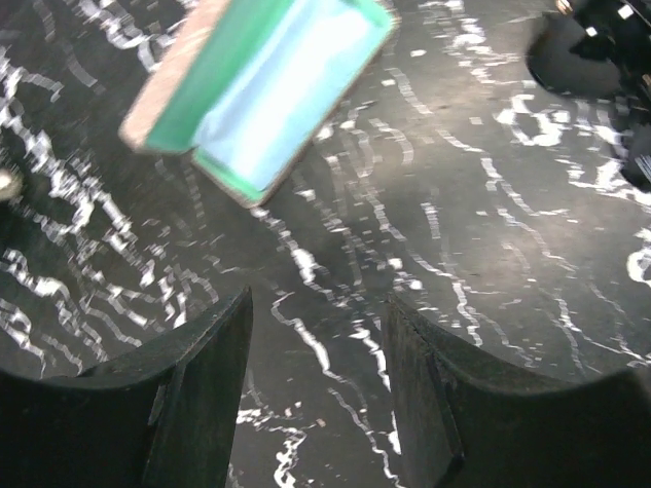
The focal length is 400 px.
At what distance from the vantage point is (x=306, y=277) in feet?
1.027

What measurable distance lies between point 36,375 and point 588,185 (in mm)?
491

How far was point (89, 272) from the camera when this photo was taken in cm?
34.5

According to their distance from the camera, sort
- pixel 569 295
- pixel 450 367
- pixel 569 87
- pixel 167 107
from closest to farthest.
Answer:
pixel 450 367, pixel 167 107, pixel 569 87, pixel 569 295

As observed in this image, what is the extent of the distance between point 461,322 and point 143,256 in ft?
0.852

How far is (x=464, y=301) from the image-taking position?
0.296 meters

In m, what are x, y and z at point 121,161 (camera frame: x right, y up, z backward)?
(-0.166, 0.067, -0.324)

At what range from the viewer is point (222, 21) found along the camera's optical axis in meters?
0.216

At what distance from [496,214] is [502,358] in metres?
0.107

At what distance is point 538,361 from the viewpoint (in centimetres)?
29.3

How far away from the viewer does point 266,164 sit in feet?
0.982

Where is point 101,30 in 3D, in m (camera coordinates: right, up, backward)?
(-0.176, 0.168, -0.310)

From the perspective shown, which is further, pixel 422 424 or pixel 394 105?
pixel 394 105

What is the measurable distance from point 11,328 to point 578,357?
484mm

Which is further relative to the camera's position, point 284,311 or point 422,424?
point 284,311

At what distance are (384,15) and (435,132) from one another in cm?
8.3

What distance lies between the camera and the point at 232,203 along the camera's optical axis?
0.314m

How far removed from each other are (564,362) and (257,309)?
231 millimetres

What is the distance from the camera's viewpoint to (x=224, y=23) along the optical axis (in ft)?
0.718

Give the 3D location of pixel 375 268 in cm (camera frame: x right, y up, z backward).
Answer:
(3.8, -1.9, -30.3)

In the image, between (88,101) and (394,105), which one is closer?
(394,105)

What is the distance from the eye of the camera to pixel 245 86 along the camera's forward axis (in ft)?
0.886

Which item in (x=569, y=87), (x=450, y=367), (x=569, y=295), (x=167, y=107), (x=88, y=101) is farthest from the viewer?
(x=88, y=101)
